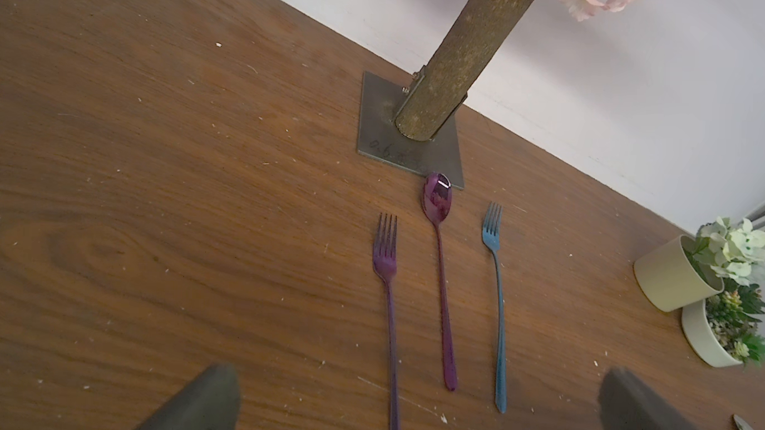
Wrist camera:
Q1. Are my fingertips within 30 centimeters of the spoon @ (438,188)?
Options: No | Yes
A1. No

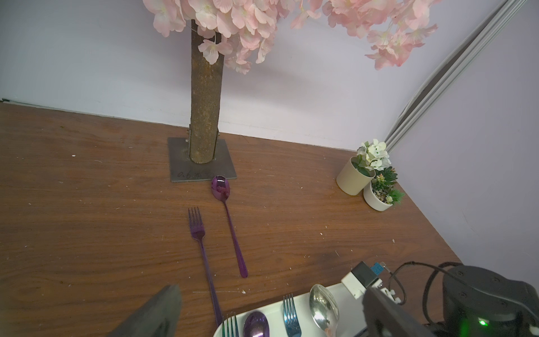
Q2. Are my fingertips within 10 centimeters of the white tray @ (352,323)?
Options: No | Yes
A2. No

